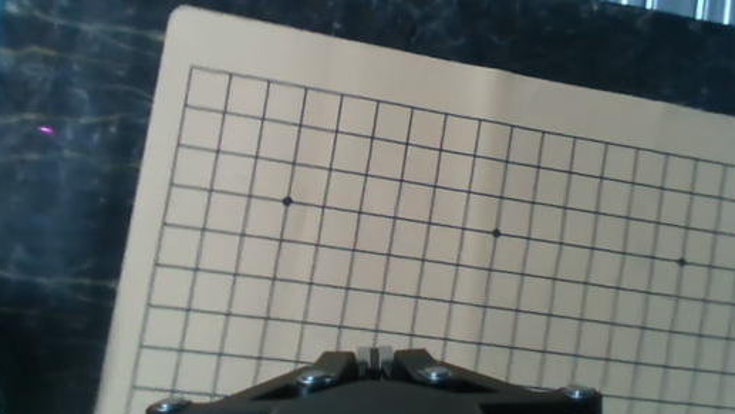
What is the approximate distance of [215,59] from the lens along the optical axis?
383 millimetres

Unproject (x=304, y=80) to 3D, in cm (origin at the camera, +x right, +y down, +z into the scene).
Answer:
(-3.8, -7.8, 39.2)

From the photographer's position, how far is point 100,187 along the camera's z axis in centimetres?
37.4

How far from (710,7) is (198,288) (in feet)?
1.28

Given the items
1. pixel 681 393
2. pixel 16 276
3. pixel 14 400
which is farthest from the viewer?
pixel 681 393

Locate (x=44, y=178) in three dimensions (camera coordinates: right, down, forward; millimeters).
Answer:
(-182, -16, 369)

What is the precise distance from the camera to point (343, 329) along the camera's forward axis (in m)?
0.40

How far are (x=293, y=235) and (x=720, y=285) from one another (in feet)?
0.97

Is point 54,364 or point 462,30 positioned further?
point 462,30

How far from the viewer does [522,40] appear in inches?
16.39

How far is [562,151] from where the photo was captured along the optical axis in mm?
421

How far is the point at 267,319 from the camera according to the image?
0.39m

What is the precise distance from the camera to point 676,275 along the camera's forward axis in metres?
0.44

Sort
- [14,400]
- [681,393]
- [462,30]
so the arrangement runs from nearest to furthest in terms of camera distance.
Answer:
[14,400] → [462,30] → [681,393]

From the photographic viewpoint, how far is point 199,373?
0.39 meters

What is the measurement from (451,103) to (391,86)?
40mm

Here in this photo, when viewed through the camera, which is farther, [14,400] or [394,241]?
[394,241]

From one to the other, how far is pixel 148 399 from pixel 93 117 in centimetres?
16.5

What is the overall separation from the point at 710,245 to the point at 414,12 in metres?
0.26

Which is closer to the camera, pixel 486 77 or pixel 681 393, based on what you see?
pixel 486 77

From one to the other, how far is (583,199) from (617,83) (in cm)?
8.3

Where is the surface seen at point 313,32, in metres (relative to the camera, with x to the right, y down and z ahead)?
(-0.033, -0.108, 0.393)

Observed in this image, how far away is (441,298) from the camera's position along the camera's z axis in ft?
1.34
